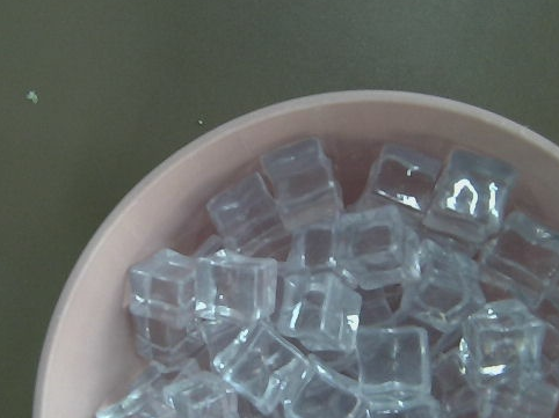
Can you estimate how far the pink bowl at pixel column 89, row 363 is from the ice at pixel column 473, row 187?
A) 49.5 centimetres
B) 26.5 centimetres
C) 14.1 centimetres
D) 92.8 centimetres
C)
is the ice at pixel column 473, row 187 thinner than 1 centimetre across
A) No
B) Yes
A)
